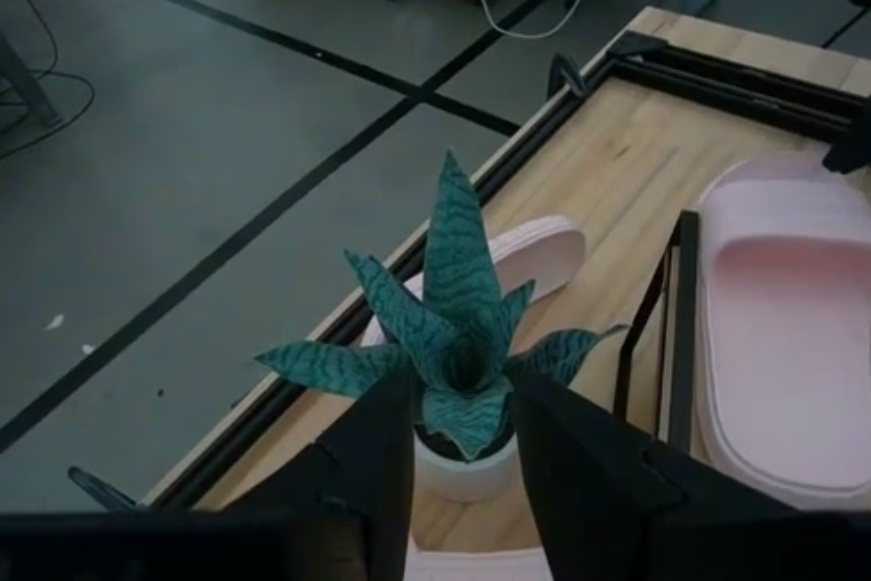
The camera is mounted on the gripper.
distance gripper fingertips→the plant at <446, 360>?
approx. 25.1 centimeters
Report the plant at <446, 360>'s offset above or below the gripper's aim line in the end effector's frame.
10.2 centimeters down
